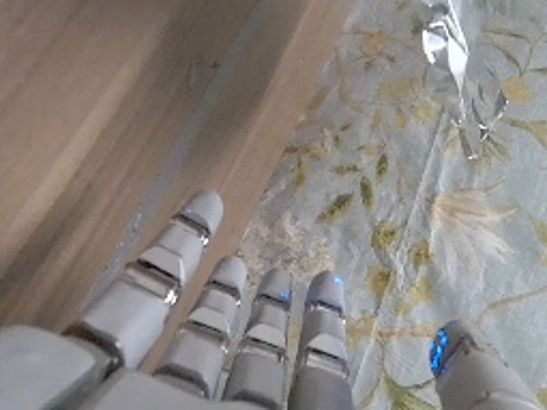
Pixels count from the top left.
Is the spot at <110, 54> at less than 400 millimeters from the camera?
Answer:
yes
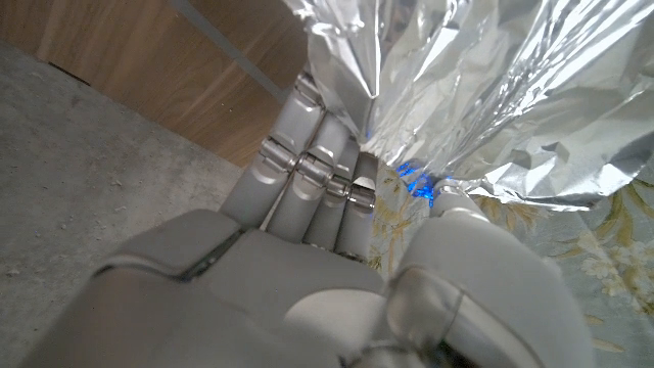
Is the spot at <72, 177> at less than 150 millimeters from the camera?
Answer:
no
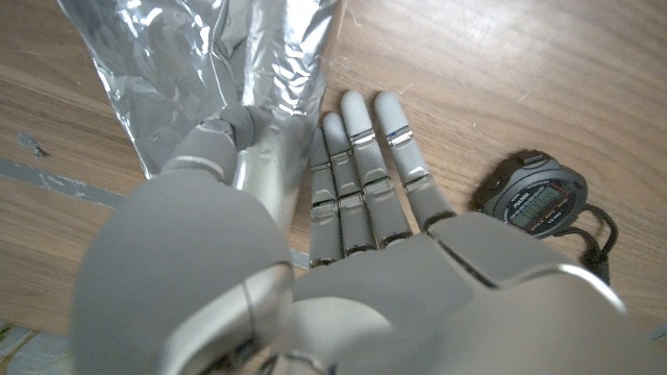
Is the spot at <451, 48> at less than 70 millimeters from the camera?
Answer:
no
